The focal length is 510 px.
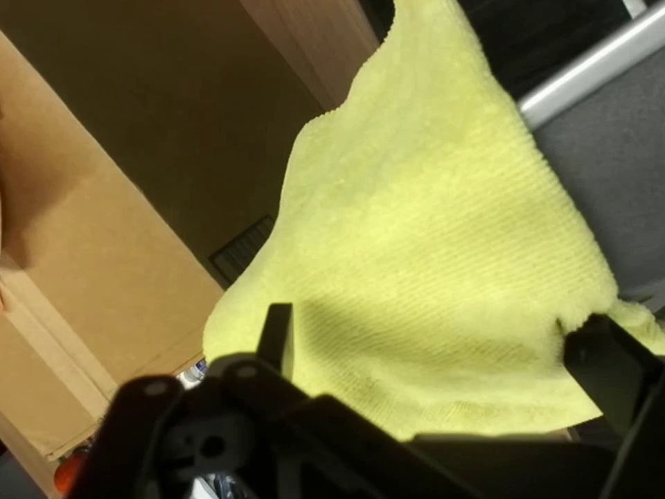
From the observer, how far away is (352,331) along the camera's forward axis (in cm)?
16.6

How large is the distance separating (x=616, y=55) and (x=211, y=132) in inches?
11.84

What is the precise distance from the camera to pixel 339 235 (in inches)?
6.19

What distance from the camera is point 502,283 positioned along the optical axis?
5.50 inches

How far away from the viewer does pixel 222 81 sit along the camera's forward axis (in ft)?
1.350

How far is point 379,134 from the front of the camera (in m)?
0.159

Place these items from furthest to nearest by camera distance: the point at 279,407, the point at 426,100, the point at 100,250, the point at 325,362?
the point at 100,250 → the point at 325,362 → the point at 426,100 → the point at 279,407

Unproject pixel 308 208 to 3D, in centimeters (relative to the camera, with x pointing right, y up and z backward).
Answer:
(-0.8, 1.4, -17.2)

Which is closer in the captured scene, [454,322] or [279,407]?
[279,407]

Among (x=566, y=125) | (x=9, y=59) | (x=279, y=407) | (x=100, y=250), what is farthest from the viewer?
(x=100, y=250)

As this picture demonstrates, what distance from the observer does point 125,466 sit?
0.281ft

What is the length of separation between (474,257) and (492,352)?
0.036 metres

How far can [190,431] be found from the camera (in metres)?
0.109

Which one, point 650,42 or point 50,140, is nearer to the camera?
point 650,42

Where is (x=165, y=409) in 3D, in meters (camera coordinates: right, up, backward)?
(-0.033, -0.032, -0.100)

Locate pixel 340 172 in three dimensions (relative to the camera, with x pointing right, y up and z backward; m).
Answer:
(0.003, 0.026, -0.168)

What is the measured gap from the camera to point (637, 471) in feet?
0.250

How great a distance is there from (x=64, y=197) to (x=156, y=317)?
9.6cm

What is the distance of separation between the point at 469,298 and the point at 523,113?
53mm

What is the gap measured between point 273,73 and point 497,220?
0.391 metres

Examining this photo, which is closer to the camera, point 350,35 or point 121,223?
point 121,223

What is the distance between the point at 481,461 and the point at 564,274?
0.064 meters

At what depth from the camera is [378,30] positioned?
475 mm
